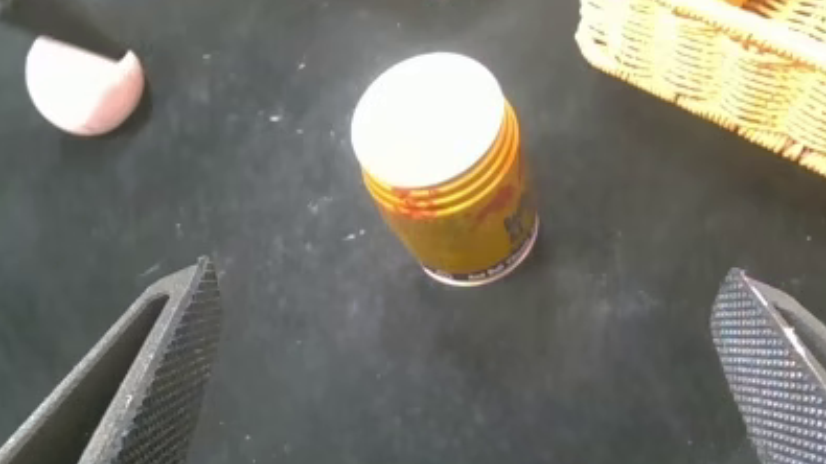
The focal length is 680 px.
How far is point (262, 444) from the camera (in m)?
0.33
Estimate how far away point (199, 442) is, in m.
0.34
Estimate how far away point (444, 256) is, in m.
0.30
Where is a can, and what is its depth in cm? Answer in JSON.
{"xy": [436, 134], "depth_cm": 25.4}
